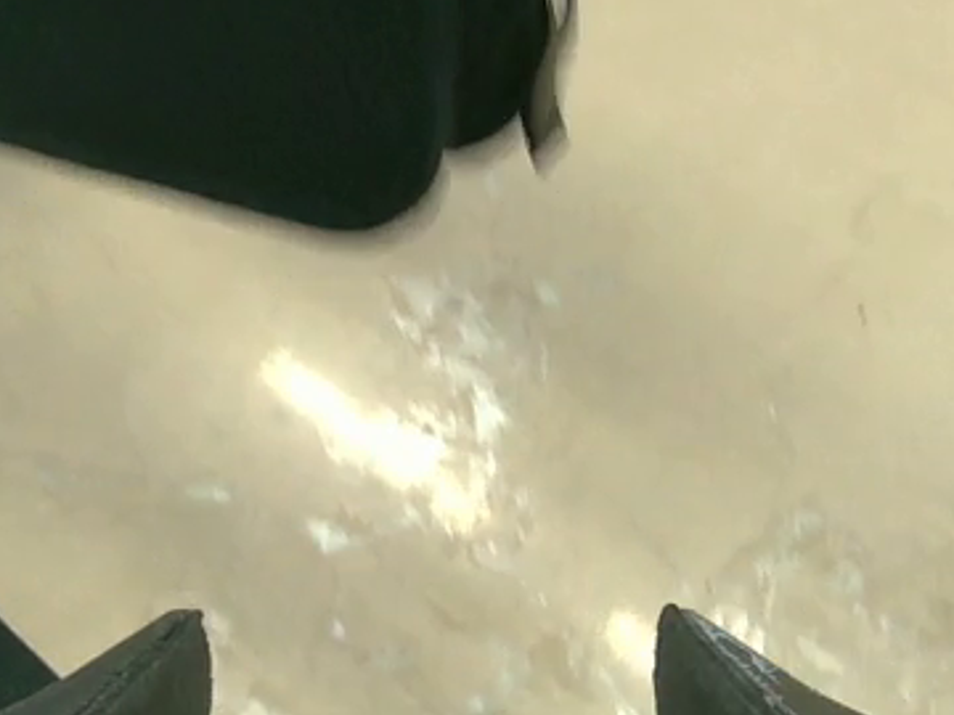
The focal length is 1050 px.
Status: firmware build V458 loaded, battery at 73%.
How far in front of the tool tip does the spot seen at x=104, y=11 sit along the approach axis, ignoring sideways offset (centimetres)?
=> 7.0 cm.
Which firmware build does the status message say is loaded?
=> V458
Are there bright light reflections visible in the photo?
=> Yes, there are
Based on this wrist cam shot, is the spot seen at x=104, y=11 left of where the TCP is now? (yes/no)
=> Yes.
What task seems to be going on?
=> The gripper seems to be moving over a shiny surface near a dark object, but the exact task isn't clear.
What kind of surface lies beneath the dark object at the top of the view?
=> a shiny beige, marbled surface
